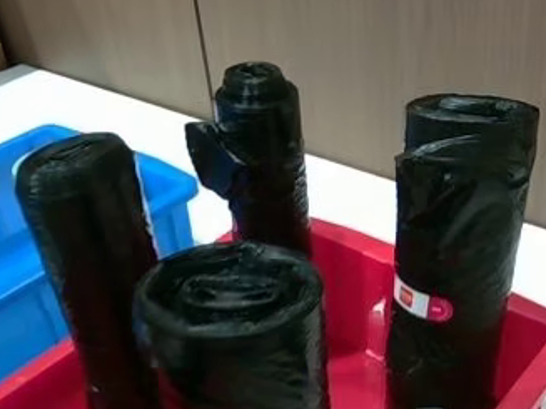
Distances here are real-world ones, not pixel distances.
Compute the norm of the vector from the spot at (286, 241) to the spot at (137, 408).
About 103 mm

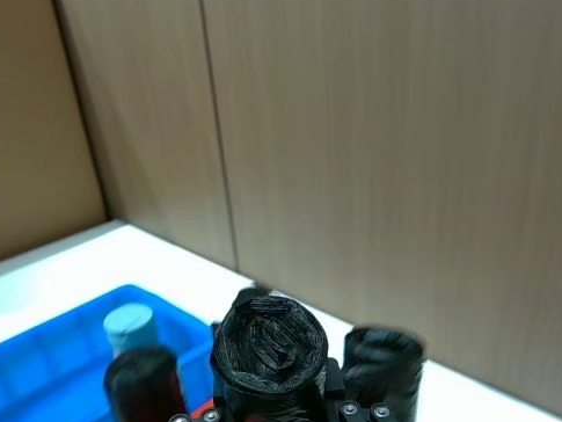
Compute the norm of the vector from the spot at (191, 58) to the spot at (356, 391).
About 479 mm

